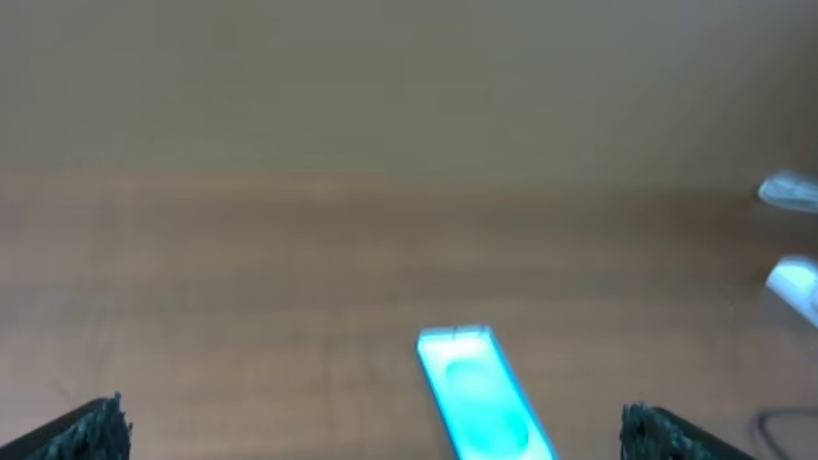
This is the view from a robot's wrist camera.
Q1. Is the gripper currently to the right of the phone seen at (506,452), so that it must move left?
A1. Nope.

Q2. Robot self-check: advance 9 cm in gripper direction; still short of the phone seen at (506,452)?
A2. Yep.

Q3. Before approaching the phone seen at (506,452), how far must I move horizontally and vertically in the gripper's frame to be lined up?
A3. 8.4 cm right / 22.1 cm down.

